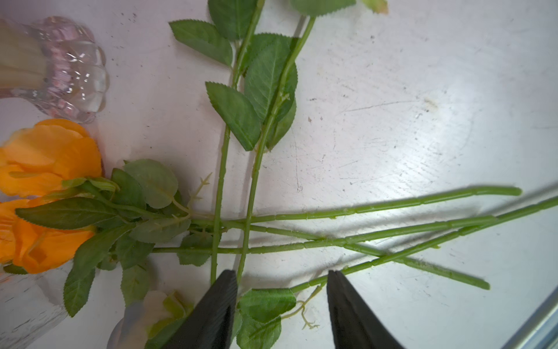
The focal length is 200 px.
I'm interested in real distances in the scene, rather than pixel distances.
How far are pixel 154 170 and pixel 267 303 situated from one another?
0.488 feet

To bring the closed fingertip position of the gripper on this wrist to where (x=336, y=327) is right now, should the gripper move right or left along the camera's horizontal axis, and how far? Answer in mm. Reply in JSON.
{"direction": "right", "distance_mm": 24}

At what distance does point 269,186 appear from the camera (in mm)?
174

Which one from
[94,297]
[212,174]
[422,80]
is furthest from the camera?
[94,297]

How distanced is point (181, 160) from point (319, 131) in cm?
13.1

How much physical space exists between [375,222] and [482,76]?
121 millimetres

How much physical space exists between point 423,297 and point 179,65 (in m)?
0.280

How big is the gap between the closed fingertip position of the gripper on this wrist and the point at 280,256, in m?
0.090

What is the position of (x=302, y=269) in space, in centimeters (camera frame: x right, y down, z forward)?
(2.1, 8.4, 18.0)

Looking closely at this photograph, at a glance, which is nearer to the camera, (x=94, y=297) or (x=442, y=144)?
(x=442, y=144)

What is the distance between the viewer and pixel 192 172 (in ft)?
0.608

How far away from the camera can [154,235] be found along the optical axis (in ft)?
0.563

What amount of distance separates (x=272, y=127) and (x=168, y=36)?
12.2 cm

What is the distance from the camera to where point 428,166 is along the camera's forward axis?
148 mm

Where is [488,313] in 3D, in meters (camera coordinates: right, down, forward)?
(0.167, 0.106, 0.156)

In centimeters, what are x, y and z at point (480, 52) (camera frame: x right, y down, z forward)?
(13.6, -7.6, 13.2)

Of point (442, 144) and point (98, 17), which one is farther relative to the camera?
point (98, 17)

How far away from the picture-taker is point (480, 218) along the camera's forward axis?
14.1 centimetres

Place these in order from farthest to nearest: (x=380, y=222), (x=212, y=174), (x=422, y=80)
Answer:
1. (x=212, y=174)
2. (x=380, y=222)
3. (x=422, y=80)

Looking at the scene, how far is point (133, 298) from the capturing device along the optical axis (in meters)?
0.198

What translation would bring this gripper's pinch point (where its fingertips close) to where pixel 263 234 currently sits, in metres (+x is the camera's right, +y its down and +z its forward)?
(-0.015, 0.004, 0.086)

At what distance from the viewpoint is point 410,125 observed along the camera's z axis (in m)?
0.146

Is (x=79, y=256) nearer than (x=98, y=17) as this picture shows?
Yes

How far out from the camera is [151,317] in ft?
0.583

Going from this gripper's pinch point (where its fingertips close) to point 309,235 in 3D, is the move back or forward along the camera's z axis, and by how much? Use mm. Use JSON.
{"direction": "forward", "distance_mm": 74}

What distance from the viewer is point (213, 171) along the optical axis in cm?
18.1

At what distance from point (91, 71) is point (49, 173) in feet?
0.296
